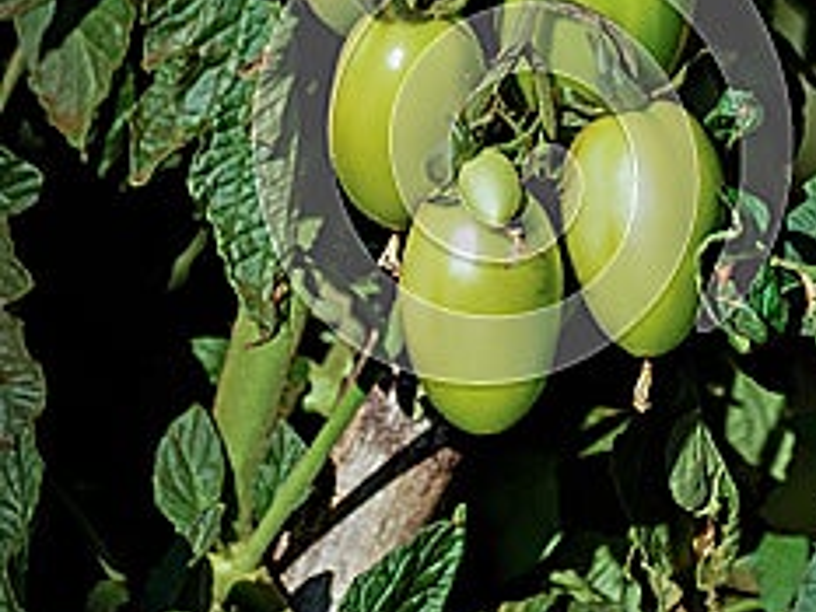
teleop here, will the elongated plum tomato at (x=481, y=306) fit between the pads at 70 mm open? Yes.
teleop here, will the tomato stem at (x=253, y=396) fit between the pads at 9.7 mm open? No.
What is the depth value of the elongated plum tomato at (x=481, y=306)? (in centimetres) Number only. 92
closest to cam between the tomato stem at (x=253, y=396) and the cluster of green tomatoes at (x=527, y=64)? cluster of green tomatoes
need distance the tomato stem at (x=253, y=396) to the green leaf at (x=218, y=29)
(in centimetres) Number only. 12
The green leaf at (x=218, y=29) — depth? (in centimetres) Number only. 101
